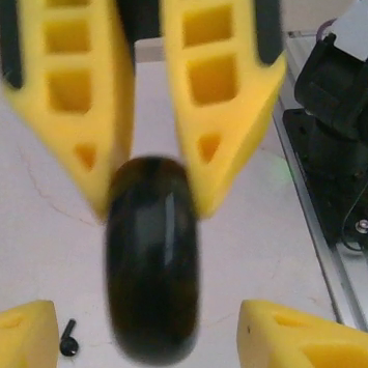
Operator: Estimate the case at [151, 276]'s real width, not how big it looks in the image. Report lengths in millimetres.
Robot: Around 18 millimetres across.
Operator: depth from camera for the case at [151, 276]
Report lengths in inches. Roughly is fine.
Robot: Its depth is about 3 inches.
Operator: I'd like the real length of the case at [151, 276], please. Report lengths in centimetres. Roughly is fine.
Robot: Around 4 centimetres, longest side.
